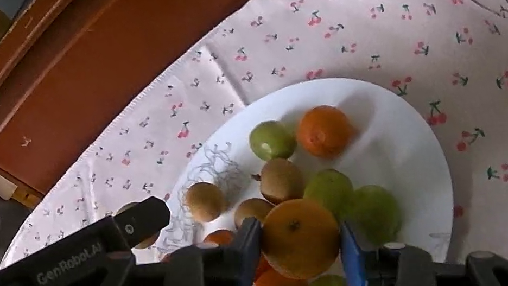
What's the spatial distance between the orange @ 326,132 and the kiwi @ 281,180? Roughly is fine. 39 millimeters.
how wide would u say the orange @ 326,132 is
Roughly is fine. 32 millimeters.
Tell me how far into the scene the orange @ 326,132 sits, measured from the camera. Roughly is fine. 237 millimeters.
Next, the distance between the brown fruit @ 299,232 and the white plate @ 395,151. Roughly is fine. 111 millimeters.
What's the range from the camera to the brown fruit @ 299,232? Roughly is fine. 133 millimeters.
